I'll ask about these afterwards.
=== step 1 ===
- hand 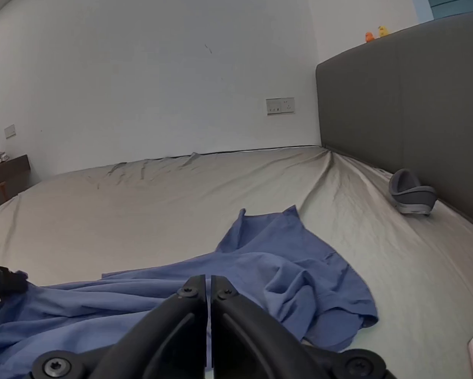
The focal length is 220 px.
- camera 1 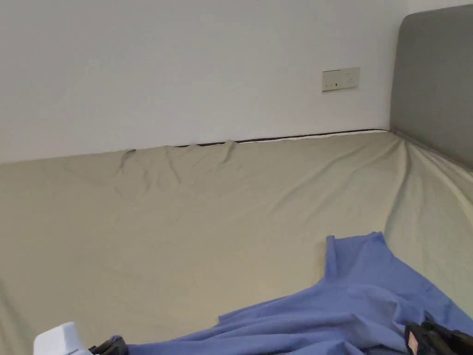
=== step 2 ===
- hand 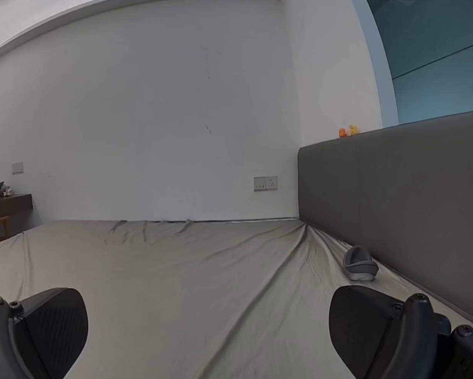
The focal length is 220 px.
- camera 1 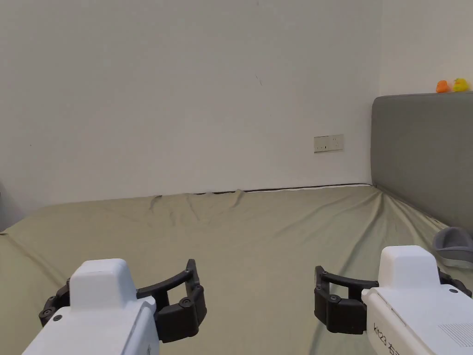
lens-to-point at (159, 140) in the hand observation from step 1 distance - 126.7 centimeters
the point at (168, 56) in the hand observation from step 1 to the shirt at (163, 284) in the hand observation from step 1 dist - 128.2 centimeters
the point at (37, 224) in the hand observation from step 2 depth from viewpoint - 133.5 centimeters
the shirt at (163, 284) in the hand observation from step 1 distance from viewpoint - 27.0 centimeters
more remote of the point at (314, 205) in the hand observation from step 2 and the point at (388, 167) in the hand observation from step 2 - the point at (314, 205) in the hand observation from step 2
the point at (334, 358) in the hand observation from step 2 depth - 32.4 centimeters
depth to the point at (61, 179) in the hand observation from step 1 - 111.1 centimeters
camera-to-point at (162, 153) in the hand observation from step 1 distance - 129.4 centimeters
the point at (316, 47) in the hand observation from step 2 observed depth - 110.7 centimeters
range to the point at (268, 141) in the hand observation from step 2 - 152.5 centimeters
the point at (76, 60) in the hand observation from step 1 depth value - 100.8 centimeters
